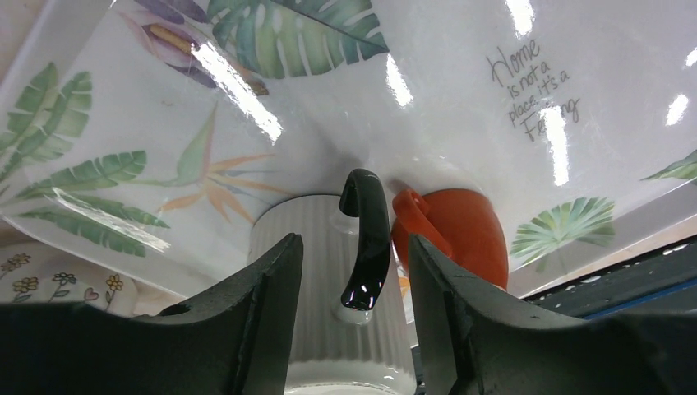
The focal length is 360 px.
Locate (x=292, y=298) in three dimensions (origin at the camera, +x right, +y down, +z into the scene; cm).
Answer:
(-2.1, 3.4, 12.1)

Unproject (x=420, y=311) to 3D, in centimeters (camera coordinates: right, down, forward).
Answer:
(2.2, 3.8, 11.8)

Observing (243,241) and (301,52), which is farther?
(243,241)

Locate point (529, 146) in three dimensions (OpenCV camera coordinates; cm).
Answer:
(9.4, -2.7, 18.9)

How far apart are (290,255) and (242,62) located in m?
0.084

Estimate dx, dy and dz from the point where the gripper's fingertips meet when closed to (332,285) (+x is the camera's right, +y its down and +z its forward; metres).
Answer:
(-0.010, 0.022, 0.017)

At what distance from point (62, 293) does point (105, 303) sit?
0.076 feet

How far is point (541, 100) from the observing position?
0.171 meters

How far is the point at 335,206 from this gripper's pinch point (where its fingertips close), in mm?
47

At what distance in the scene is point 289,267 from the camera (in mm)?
117

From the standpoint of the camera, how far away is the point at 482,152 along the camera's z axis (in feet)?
0.618

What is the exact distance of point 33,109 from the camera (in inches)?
5.86

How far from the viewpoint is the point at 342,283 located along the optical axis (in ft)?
0.544

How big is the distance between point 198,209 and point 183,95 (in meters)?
0.069

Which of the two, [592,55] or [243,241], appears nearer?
[592,55]

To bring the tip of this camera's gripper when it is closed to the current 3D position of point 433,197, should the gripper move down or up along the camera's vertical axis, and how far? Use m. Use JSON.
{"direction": "up", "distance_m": 0.019}

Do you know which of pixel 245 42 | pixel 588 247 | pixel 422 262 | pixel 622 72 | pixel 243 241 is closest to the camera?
pixel 422 262

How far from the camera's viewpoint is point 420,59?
152mm

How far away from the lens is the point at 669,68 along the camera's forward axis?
0.548 ft

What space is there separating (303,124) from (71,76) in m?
0.097

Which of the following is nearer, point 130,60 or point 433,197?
point 130,60

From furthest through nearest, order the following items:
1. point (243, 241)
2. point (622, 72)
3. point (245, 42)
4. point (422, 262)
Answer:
point (243, 241), point (622, 72), point (245, 42), point (422, 262)

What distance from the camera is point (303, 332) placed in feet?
0.509

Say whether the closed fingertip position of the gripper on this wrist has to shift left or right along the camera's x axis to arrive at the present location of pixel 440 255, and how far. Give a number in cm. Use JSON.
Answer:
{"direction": "right", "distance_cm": 2.8}

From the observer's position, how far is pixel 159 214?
0.199 m

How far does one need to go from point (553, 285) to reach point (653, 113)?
0.545ft

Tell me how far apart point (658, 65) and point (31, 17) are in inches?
10.55
